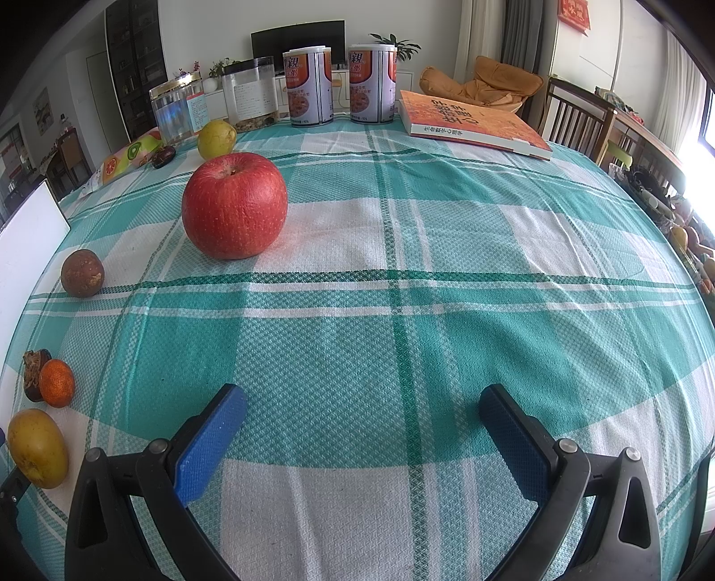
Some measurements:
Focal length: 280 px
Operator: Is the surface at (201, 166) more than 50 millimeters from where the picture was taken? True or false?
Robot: true
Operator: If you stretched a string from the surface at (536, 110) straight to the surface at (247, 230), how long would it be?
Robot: 2409 millimeters
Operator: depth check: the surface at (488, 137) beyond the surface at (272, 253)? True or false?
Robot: true
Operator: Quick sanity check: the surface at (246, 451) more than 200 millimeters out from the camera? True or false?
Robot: false
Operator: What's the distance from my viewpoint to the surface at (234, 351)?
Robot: 121 millimeters
